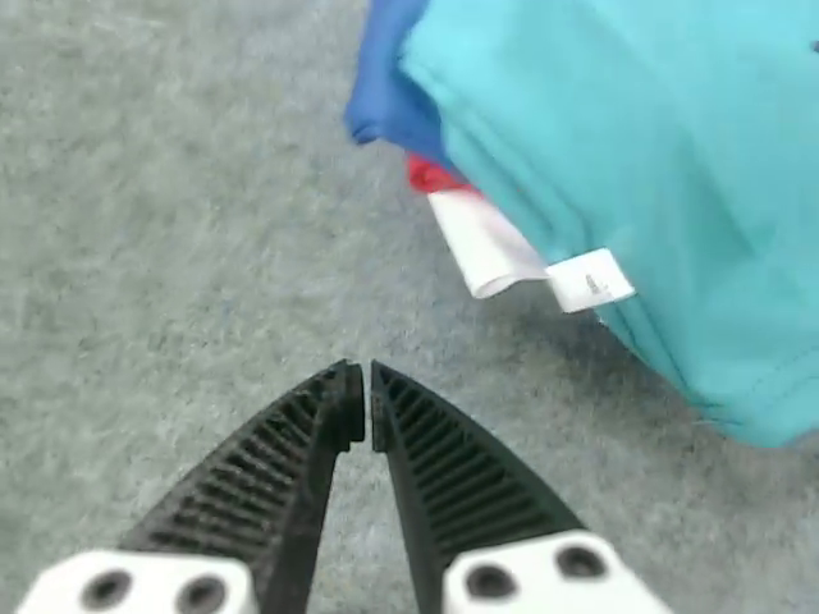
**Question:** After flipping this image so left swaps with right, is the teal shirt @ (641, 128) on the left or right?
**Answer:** left

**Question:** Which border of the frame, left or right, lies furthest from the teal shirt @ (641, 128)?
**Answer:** left

